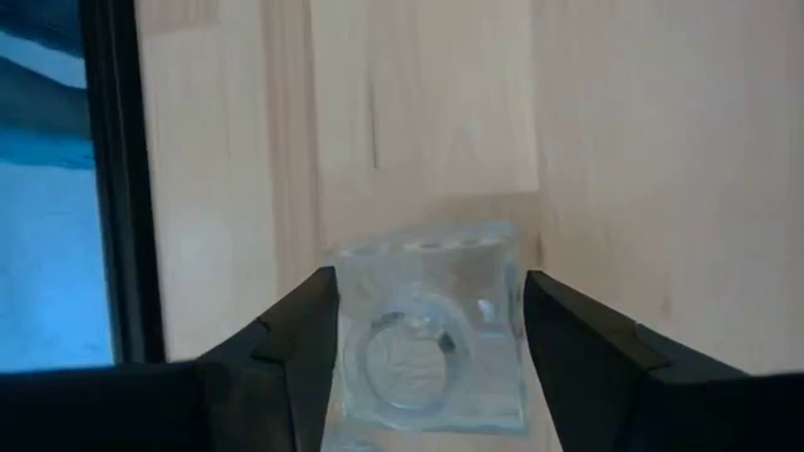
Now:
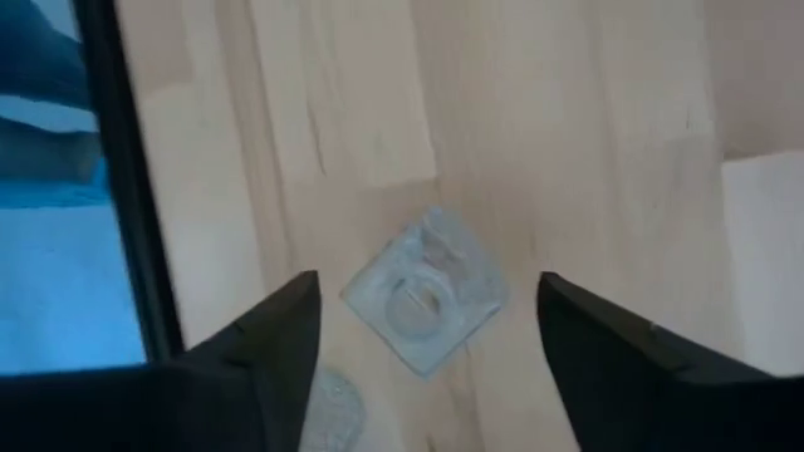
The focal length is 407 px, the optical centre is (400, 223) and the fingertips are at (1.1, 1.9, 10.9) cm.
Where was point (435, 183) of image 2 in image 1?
[535, 199]
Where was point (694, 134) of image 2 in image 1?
out of view
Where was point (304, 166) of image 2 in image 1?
[351, 155]
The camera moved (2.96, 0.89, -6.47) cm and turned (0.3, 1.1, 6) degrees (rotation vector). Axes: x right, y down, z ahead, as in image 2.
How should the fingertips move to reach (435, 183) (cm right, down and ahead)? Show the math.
Same point in image 1: (535, 199)
Lens distortion: small
Without the rotation = (535, 199) rotated by (-0.3, -1.1, -6) degrees = (523, 188)
Parallax in x = 523 − 435 = 88 px
Pixels from centre = 523 − 400 = 123 px
Depth = (focal length × move right − pixels from centre × move ahead) ÷ parallax = (407 × 2.96 − 123 × (-6.47)) ÷ 88 = (1204.72 − (-795.81)) ÷ 88 = 2000.53 ÷ 88 = 22.7 cm
Right of the camera = (x − centre x) × depth ÷ focal length = (435 − 400) × 22.7 ÷ 407 = 2.0 cm
Down from the camera = (y − centre y) × depth ÷ focal length = (183 − 223) × 22.7 ÷ 407 = -2.2 cm
From the fingertips = (right, down, depth) − fingertips = (2.0, -2.2, 22.7) − (1.1, 1.9, 10.9) = (0.9, -4.1, 11.8) cm
Would closing now pinch that exact spot? no
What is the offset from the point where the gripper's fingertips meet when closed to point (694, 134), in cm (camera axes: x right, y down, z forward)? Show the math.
Same point in image 1: out of view, so can't triangulate
Estimated depth ≈ 19.8 cm
Right of the camera ≈ 14.5 cm
Down from the camera ≈ -4.4 cm
From the fingertips = (right, down, depth) − fingertips = (14.5, -4.4, 19.8) − (1.1, 1.9, 10.9) = (13.4, -6.3, 8.9) cm
Would closing now pinch that exact spot? no
